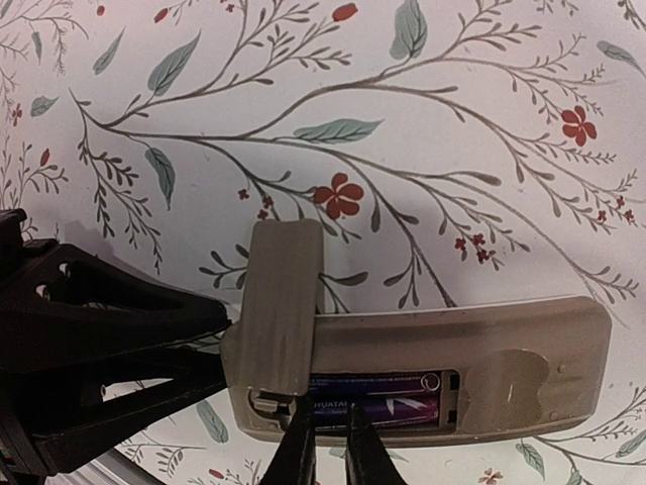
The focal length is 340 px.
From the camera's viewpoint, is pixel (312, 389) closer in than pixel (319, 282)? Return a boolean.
True
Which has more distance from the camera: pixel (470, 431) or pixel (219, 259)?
Pixel (219, 259)
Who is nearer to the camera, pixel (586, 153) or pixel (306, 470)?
Pixel (306, 470)
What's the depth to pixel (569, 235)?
Around 9.6 cm
